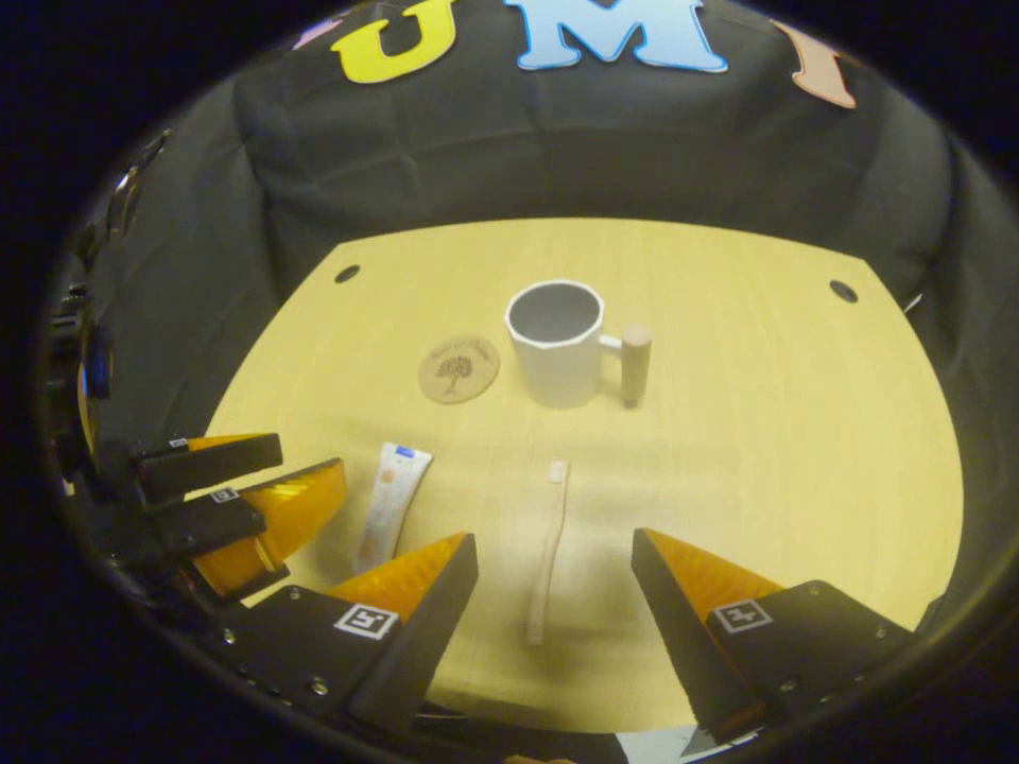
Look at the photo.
range to the pale toothbrush (inches): 9.6
the round cork coaster range from camera (inches): 13.3
the round cork coaster real width (inches): 3.3
